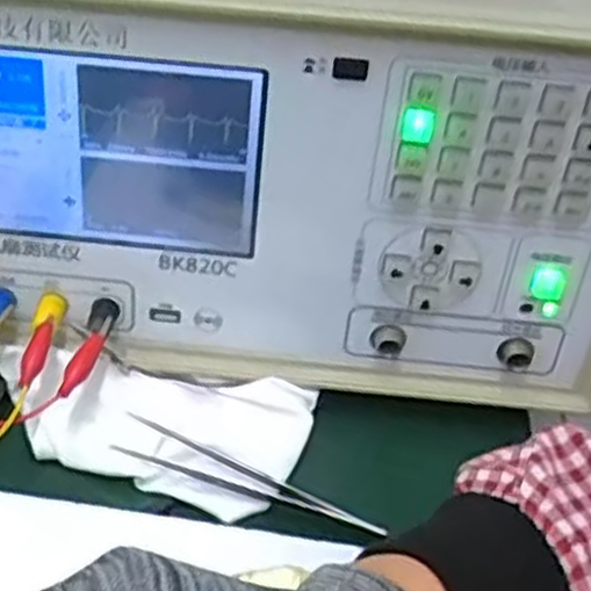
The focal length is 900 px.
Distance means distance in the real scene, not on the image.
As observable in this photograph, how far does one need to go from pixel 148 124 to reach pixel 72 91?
0.03 m

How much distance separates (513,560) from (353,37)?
0.747ft

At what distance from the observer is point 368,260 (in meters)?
0.40

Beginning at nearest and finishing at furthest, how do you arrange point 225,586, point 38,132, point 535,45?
point 225,586 → point 535,45 → point 38,132

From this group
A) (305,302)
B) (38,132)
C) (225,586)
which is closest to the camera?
(225,586)

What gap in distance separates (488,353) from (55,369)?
0.20 m

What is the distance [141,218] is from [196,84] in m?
0.07

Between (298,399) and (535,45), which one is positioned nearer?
(535,45)

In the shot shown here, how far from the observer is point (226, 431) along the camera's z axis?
408mm

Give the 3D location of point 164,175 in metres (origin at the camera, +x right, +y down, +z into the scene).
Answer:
(-0.056, -0.051, 0.378)

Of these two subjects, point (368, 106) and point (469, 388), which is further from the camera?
point (469, 388)

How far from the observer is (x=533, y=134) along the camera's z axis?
36.1cm

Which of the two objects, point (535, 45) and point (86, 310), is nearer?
point (535, 45)

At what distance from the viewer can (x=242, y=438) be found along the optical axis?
0.41 metres

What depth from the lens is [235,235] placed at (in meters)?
0.40

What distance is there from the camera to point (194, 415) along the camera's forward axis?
16.20 inches

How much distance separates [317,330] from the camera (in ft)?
1.39

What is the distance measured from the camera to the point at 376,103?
1.167 feet

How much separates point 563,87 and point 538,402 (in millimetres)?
158

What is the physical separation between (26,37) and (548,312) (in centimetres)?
25.5

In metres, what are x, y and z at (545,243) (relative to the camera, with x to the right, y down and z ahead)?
(0.106, -0.023, 0.390)

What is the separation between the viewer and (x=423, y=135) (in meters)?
0.36

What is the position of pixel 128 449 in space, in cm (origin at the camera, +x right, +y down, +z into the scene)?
(-7.4, 6.8, 39.5)
